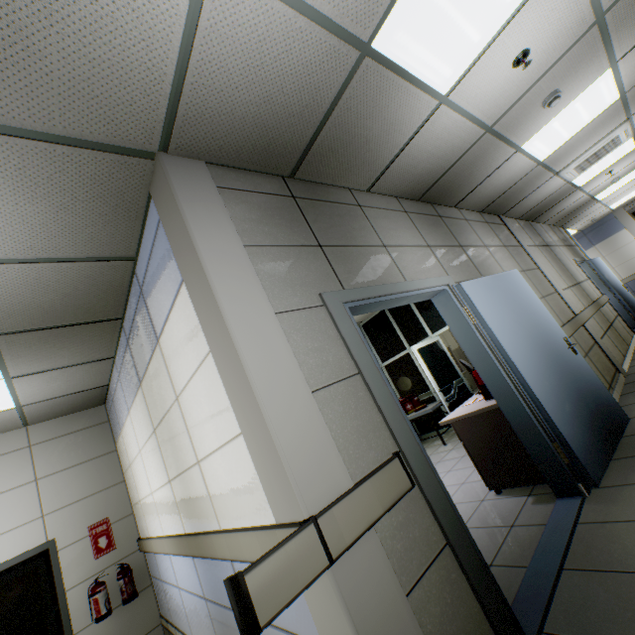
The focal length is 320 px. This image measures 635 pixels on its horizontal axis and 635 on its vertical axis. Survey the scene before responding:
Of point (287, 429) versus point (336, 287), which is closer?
point (287, 429)

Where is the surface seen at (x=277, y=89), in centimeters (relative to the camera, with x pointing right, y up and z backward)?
(-24, 137, -191)

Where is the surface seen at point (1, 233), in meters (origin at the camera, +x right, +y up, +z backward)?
(-1.92, 0.51, -1.93)

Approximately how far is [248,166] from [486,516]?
12.3 feet

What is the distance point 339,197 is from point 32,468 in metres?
5.64

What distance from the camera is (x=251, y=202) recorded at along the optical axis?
2199 mm

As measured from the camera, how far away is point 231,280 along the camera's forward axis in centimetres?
173

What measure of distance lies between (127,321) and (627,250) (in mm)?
14893

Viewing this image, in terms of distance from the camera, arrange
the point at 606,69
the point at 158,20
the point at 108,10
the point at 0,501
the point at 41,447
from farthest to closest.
the point at 41,447 > the point at 0,501 > the point at 606,69 > the point at 158,20 > the point at 108,10

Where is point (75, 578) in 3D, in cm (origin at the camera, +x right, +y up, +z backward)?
(-324, -350, -425)

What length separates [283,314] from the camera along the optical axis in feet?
6.05

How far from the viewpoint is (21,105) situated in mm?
1443

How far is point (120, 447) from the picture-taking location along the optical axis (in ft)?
16.2

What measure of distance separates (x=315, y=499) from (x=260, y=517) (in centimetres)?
52

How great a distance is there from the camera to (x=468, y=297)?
3115 millimetres

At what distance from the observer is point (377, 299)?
243 cm

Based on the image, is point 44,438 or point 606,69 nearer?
point 606,69

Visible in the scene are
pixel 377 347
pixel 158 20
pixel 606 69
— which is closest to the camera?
pixel 158 20

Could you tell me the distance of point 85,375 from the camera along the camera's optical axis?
4.11 m

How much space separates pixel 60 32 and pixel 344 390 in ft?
6.72

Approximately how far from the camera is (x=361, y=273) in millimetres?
2494

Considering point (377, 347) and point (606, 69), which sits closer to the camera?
point (606, 69)

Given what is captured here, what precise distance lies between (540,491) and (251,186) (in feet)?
12.3
